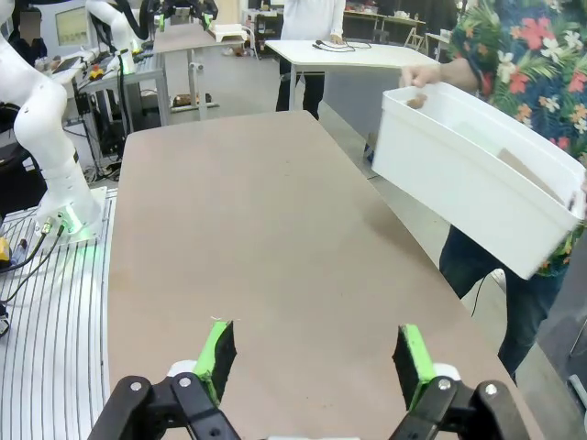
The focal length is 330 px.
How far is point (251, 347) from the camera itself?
466mm

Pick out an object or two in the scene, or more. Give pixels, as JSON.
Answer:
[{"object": "basket", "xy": [467, 178]}]

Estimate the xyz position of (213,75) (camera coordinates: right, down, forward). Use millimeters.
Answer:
(-1056, -2021, 3898)

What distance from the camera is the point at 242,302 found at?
20.70 inches

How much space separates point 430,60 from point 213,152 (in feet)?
6.403

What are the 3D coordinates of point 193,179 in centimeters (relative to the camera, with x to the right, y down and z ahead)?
(-24.4, -12.3, 76.5)

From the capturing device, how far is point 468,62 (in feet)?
1.876

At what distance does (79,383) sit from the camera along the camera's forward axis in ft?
1.667

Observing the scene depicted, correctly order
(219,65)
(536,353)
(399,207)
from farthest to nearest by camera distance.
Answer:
(219,65) → (399,207) → (536,353)

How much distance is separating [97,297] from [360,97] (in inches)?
135.88

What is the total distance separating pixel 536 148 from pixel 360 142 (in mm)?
2423

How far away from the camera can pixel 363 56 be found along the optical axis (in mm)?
1828

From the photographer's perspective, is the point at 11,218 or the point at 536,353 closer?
the point at 11,218

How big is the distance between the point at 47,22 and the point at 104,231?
313.0 centimetres

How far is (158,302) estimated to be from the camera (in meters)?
0.511

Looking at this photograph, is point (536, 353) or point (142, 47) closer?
point (536, 353)

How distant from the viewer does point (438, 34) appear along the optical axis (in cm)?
373.8

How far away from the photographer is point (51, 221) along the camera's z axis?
29.15 inches
